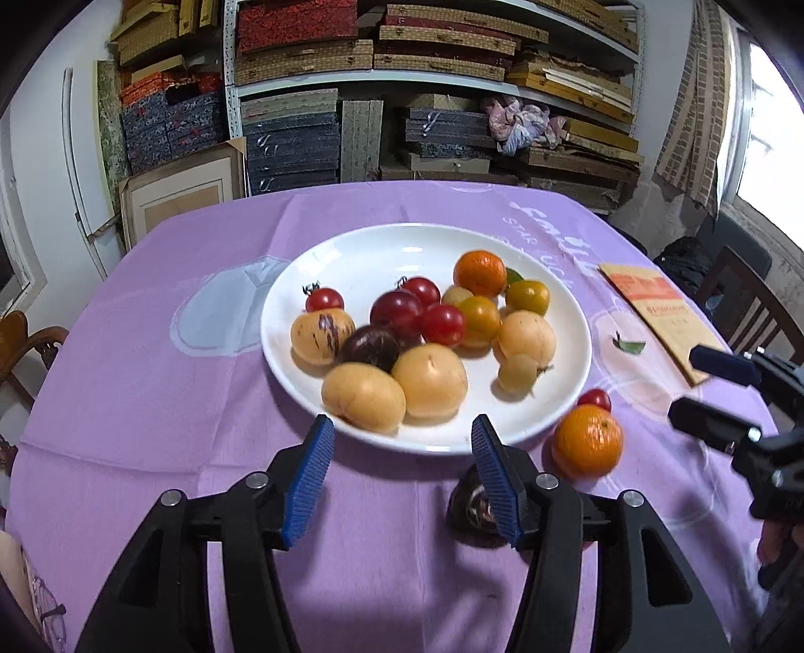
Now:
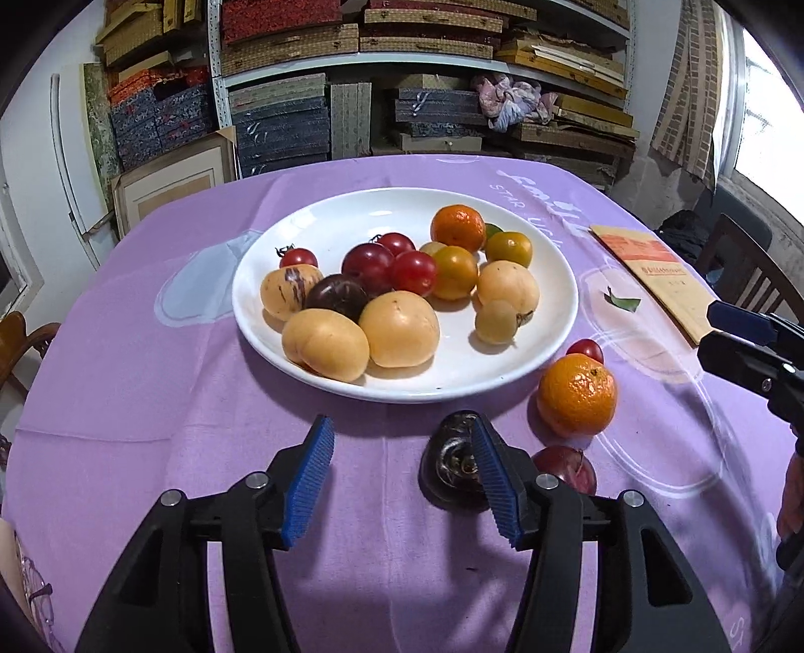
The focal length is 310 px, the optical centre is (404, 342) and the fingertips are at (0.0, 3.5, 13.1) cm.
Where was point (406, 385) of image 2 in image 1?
[436, 435]
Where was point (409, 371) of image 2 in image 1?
[437, 419]
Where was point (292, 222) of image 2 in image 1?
[316, 256]
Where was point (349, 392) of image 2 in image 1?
[388, 445]
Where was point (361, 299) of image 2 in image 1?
[393, 349]
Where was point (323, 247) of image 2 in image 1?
[346, 285]
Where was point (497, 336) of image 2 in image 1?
[518, 387]
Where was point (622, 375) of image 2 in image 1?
[627, 420]
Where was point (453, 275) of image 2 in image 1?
[478, 326]
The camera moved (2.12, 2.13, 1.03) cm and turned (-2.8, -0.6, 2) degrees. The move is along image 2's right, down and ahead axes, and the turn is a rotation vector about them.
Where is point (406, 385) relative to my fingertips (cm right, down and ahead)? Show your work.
Same point in image 1: (436, 435)
Lens distortion: small
Corrected for the turn = (436, 435) rotated by (2.8, 0.6, -2) degrees = (442, 418)
Shift in x = 442 - 406 = 36 px
Pixels from centre = 442 - 404 = 38 px
Depth = (focal length * move right - pixels from centre * move ahead) / shift = (310 * 2.12 - 38 * 1.03) / 36 = (657.2 - 39.14) / 36 = 618.06 / 36 = 17.2 cm
Right of the camera = (x - centre x) * depth / focal length = (406 - 404) * 17.2 / 310 = 0.1 cm
Down from the camera = (y - centre y) * depth / focal length = (385 - 342) * 17.2 / 310 = 2.4 cm
From the fingertips = (right, down, depth) - fingertips = (0.1, 2.4, 17.2) - (0.0, 3.5, 13.1) = (0.1, -1.1, 4.1) cm
Would closing now pinch that exact spot? no
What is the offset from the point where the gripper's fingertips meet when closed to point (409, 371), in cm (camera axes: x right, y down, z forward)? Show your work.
Same point in image 1: (437, 419)
Lens distortion: small
Corrected for the turn = (437, 419) rotated by (2.8, 0.6, -2) degrees = (442, 402)
Shift in x = 442 - 409 = 33 px
Pixels from centre = 442 - 404 = 38 px
Depth = (focal length * move right - pixels from centre * move ahead) / shift = (310 * 2.12 - 38 * 1.03) / 33 = (657.2 - 39.14) / 33 = 618.06 / 33 = 18.7 cm
Right of the camera = (x - centre x) * depth / focal length = (409 - 404) * 18.7 / 310 = 0.3 cm
Down from the camera = (y - centre y) * depth / focal length = (371 - 342) * 18.7 / 310 = 1.7 cm
From the fingertips = (right, down, depth) - fingertips = (0.3, 1.7, 18.7) - (0.0, 3.5, 13.1) = (0.3, -1.8, 5.6) cm
Would closing now pinch that exact spot? no
